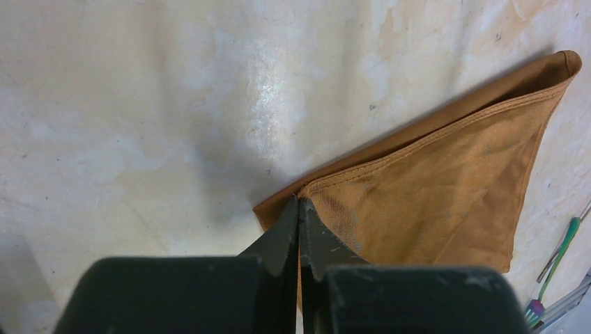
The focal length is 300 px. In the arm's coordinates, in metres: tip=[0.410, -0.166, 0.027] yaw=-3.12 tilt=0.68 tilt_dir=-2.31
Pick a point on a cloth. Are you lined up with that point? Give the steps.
Cloth: at (417, 200)
Spot straight below the gripper: (292, 198)
Error right in the picture ≈ 0.094 m
Error up in the picture ≈ -0.024 m
Picture right, in the arm's axes = (cos(yaw), sin(yaw)) = (cos(-3.12), sin(-3.12)) = (-1.000, -0.022)
Picture up, in the arm's axes = (-sin(yaw), cos(yaw)) = (0.022, -1.000)
Move = error right × picture right + error up × picture up = 0.094 × (-1.000, -0.022) + (-0.024) × (0.022, -1.000) = (-0.095, 0.022) m
Goal = tip + move = (0.410, -0.166) + (-0.095, 0.022) = (0.315, -0.144) m
Length of the move = √((-0.095)² + 0.022²) = 0.098 m
Lined up (within 0.02 m)? 0.098 ≥ 0.02, so no
